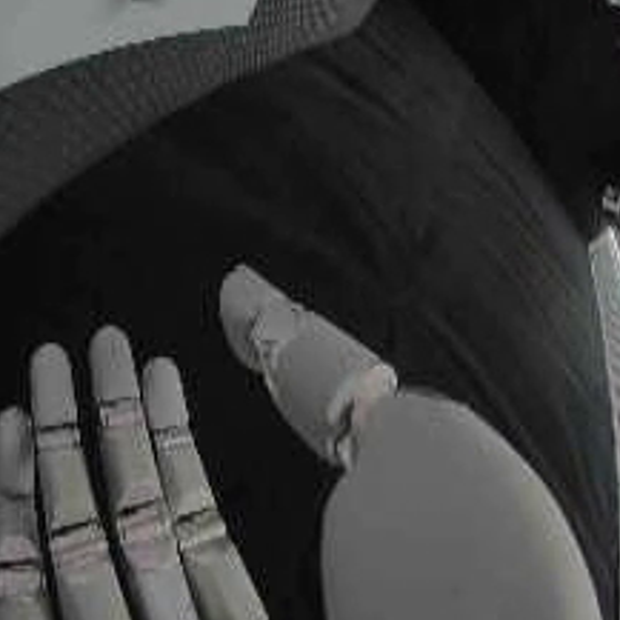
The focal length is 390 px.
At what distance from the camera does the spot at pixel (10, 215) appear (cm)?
It's roughly 19.2cm from the lens.
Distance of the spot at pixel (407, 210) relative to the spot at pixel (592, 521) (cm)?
Roughly 121.7cm in a straight line.
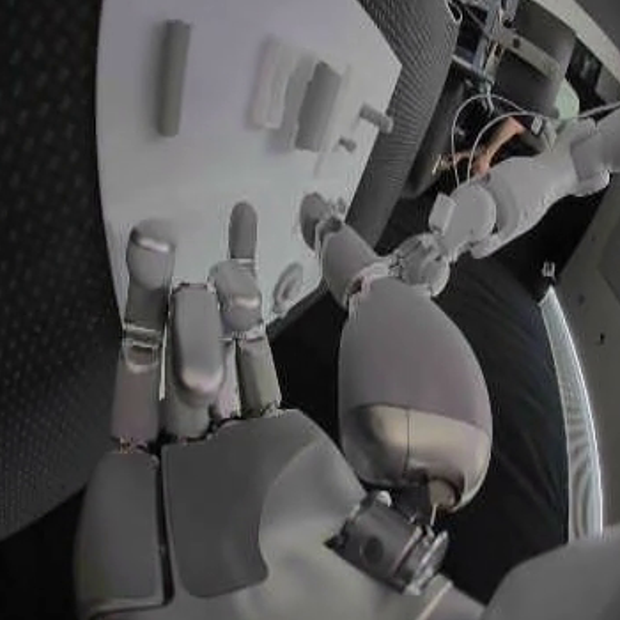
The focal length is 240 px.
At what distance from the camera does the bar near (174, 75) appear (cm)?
It's roughly 8.4cm from the lens.
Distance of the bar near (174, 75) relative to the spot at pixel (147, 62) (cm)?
Roughly 1.7cm in a straight line.
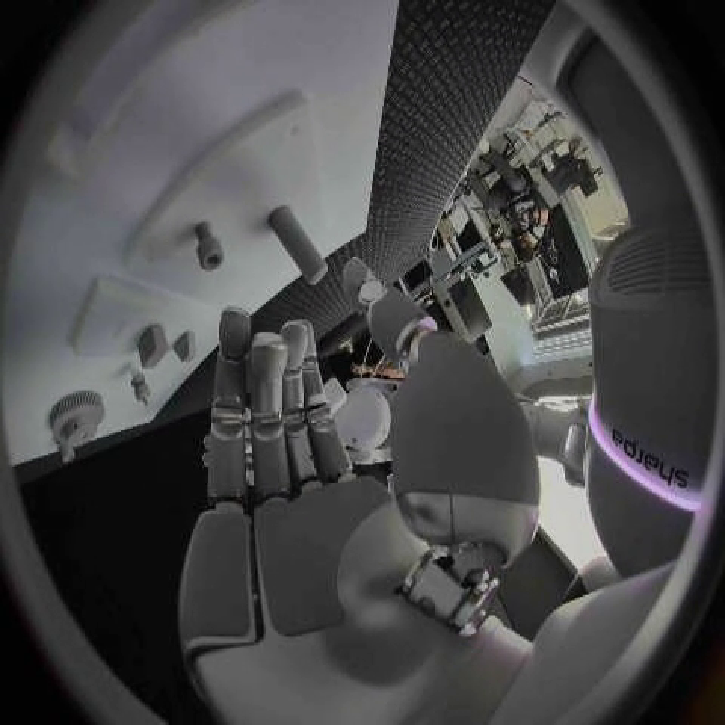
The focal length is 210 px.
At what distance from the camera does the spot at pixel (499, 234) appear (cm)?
It's roughly 178.3cm from the lens.
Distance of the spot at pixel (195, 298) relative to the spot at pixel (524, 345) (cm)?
Roughly 402.8cm in a straight line.
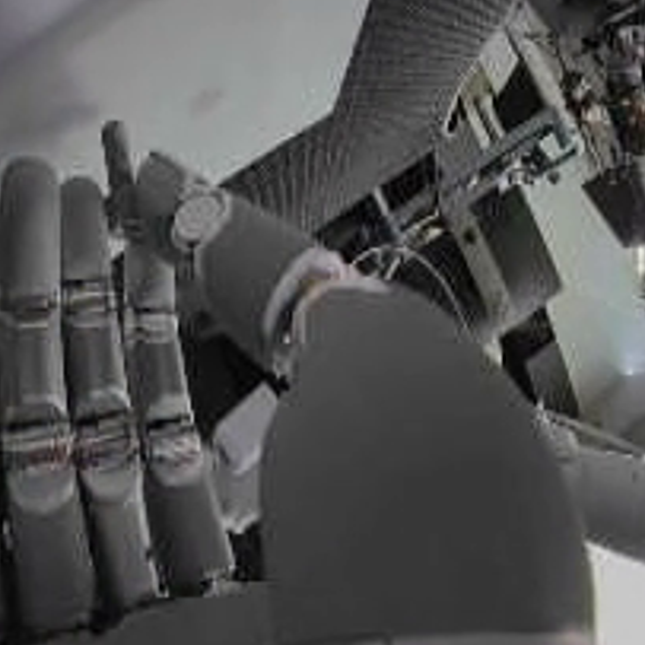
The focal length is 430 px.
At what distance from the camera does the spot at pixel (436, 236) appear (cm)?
It's roughly 139.2cm from the lens.
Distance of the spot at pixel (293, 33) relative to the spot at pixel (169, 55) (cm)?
Roughly 5.7cm in a straight line.
